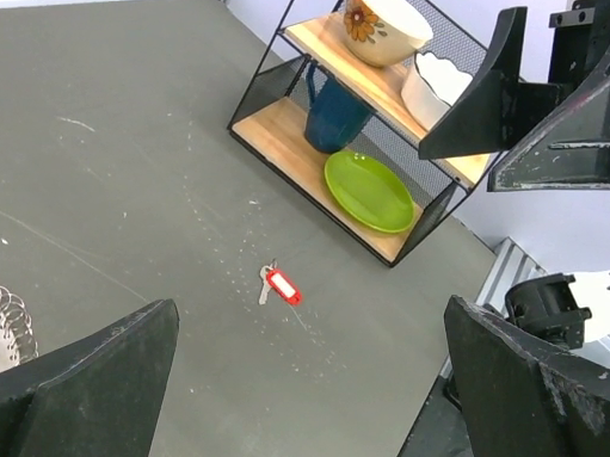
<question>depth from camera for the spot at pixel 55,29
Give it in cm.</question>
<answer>Around 61.4cm.</answer>
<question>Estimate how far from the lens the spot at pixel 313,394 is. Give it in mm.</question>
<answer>Around 459mm.</answer>
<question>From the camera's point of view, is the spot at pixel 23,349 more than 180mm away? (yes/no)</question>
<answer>Yes.</answer>
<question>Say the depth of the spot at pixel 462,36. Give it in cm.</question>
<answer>Around 60.8cm.</answer>
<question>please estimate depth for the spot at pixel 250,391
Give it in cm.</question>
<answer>Around 42.9cm.</answer>
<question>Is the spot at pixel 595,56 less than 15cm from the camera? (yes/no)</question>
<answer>No.</answer>
